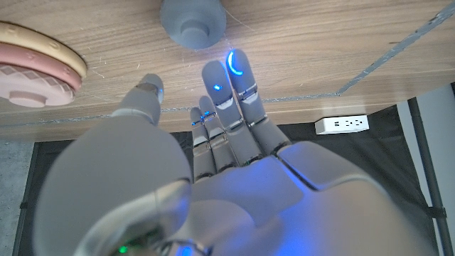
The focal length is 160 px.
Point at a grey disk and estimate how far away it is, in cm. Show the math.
Position in the image: (193, 20)
Edges: (161, 24), (226, 24)
Apparent size = 226 − 161 = 65 px
True size ≈ 5.9 cm
Distance from the camera = focal length × true size ÷ apparent size = 160 × 5.9 ÷ 65 = 14.5 cm
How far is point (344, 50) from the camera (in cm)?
21.5
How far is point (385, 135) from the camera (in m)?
0.528
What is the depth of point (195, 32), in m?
0.141
